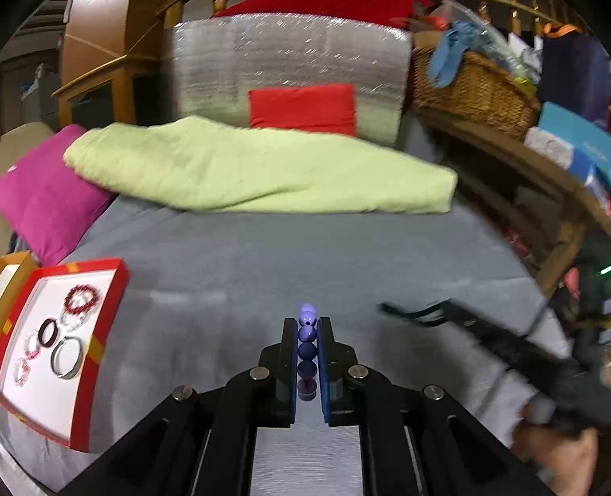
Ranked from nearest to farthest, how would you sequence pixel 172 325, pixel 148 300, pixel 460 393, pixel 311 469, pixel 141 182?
pixel 311 469
pixel 460 393
pixel 172 325
pixel 148 300
pixel 141 182

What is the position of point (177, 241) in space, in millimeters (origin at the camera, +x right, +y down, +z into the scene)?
(-216, -13, 378)

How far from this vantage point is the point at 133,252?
348 millimetres

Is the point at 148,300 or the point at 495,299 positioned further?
the point at 495,299

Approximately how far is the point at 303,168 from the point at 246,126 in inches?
23.65

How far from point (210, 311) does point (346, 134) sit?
0.801 meters

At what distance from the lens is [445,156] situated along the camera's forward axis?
967mm

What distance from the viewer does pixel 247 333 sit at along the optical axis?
0.837 feet

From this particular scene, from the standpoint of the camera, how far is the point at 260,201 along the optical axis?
461 mm

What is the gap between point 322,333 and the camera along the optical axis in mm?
105

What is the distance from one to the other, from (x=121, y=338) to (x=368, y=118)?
1.048m

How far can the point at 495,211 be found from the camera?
0.721 metres

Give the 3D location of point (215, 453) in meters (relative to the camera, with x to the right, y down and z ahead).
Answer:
(-0.022, 0.050, 0.041)

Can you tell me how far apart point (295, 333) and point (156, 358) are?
0.207m

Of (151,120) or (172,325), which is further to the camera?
(151,120)

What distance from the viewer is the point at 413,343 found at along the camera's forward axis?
0.253 meters

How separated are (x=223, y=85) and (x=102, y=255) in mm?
824

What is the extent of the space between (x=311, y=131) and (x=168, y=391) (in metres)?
0.872

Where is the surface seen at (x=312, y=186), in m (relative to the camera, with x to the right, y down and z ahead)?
(0.014, -0.121, 0.476)

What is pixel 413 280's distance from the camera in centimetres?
34.1

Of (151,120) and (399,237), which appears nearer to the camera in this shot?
(399,237)

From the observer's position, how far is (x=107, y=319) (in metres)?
0.223

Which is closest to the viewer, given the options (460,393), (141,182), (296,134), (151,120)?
(460,393)
